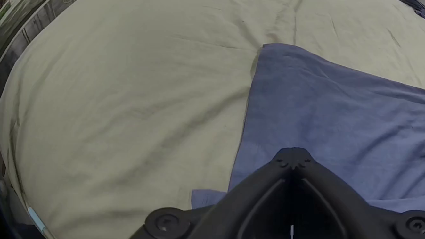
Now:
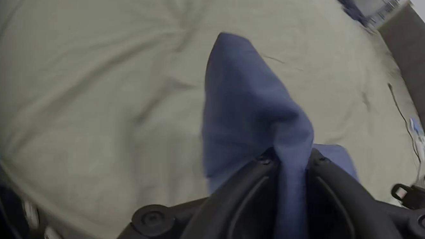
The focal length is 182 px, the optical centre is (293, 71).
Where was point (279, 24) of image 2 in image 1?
[375, 42]
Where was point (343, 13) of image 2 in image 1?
[417, 16]
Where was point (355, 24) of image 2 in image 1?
out of view
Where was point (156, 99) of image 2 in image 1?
hidden
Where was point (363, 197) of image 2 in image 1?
on the gripper
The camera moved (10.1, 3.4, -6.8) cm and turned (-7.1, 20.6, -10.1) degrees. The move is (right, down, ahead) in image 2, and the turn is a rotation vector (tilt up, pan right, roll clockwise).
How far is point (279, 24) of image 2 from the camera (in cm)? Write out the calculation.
In image 1: (375, 42)
Lens distortion: too large to triangulate
Depth by eye ≈ 52.7 cm
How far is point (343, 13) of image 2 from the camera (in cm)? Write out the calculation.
In image 1: (417, 16)
Lens distortion: too large to triangulate
Depth by eye ≈ 102.1 cm
